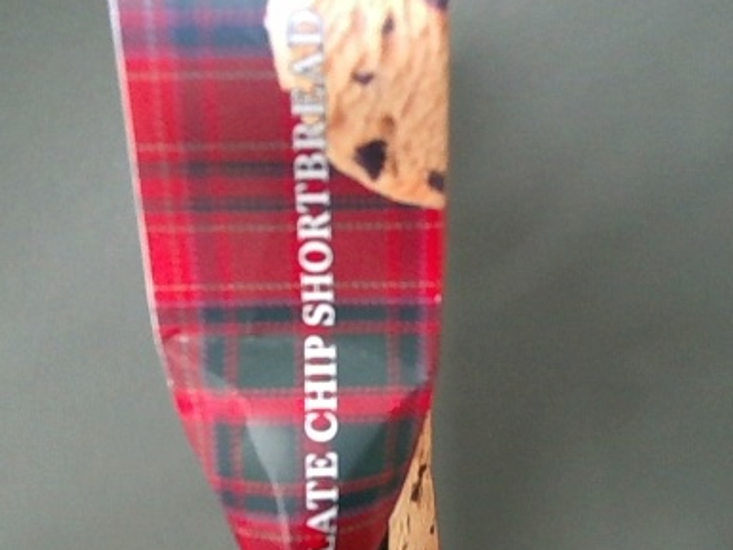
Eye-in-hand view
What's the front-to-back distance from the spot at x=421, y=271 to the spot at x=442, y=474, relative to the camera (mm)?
165 millimetres
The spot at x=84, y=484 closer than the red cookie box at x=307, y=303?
no
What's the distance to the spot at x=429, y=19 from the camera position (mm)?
93 millimetres
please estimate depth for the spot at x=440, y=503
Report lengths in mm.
266 millimetres
